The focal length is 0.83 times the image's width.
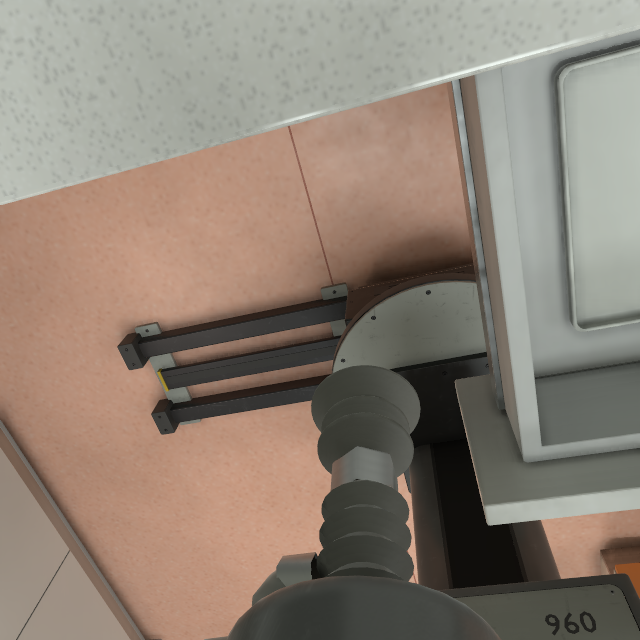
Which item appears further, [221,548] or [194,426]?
[221,548]

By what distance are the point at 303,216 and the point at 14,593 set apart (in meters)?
1.175

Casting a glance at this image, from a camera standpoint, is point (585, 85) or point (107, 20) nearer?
point (107, 20)

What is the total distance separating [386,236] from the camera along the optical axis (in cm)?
112.8

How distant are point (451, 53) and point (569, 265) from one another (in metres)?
0.205

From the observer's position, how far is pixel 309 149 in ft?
3.473

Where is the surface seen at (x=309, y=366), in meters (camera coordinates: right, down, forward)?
(-0.025, 0.113, 1.297)

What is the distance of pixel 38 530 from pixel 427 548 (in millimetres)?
1129

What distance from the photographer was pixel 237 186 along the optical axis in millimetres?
1106

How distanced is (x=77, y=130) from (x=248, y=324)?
1.011 metres

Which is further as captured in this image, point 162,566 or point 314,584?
point 162,566

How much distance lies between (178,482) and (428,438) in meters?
0.817

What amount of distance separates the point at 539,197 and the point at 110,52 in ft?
0.846

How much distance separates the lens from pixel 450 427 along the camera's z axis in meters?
1.015

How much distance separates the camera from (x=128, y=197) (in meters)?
1.139

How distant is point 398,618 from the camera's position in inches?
2.41

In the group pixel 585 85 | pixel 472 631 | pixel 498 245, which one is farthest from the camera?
pixel 585 85

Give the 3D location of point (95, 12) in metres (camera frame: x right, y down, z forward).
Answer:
(-0.079, -0.108, 0.187)

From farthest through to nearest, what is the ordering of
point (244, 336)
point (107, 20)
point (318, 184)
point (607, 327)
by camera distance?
1. point (244, 336)
2. point (318, 184)
3. point (607, 327)
4. point (107, 20)

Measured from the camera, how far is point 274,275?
3.913 feet

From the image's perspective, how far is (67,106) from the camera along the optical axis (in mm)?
203

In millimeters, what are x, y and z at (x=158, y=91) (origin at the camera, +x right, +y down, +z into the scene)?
(-60, -84, 197)

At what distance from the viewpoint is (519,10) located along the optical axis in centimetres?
17.5
